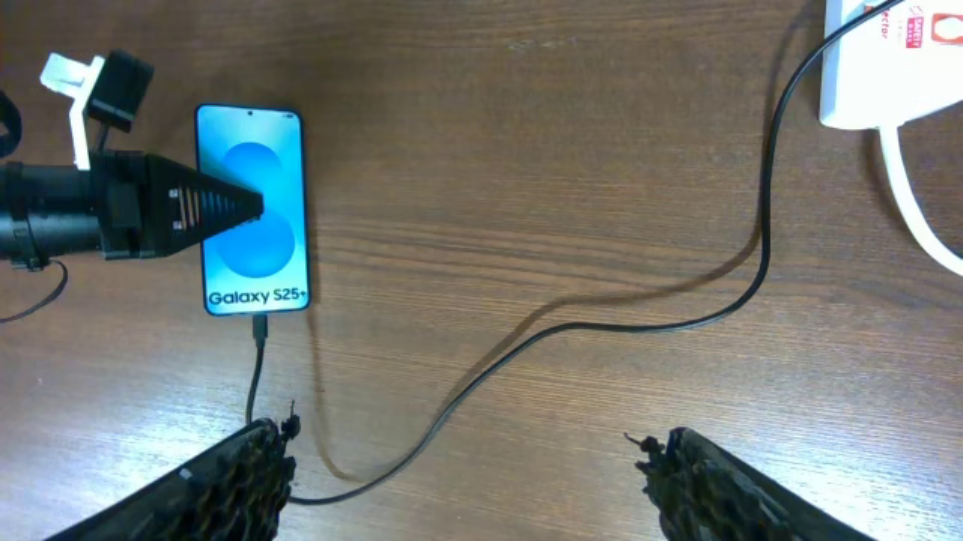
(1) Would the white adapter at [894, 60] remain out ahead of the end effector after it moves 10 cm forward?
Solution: Yep.
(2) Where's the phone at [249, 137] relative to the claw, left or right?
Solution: left
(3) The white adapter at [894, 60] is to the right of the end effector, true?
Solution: Yep.
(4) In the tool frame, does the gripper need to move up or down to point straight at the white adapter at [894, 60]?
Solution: up
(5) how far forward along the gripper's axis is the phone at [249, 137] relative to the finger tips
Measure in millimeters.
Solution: 319
